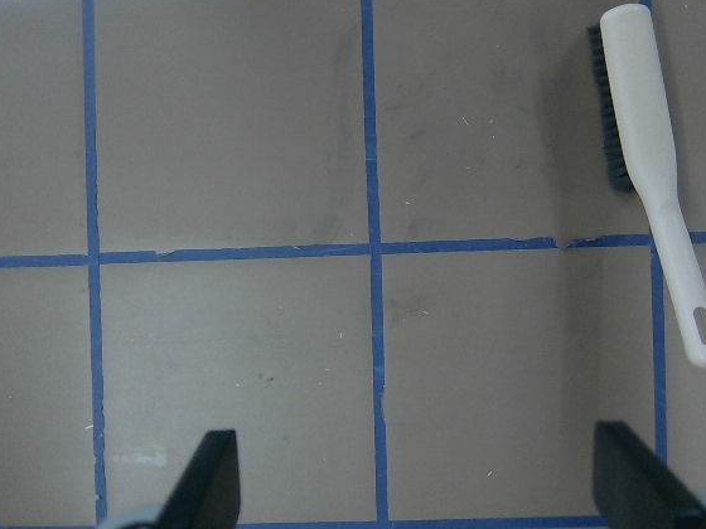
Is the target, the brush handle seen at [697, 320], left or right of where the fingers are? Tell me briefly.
My answer: right.

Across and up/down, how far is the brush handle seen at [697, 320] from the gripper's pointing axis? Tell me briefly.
The gripper should go 8.6in right and 1.3in down.

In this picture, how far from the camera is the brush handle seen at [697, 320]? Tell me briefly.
Roughly 16.3in from the viewpoint.

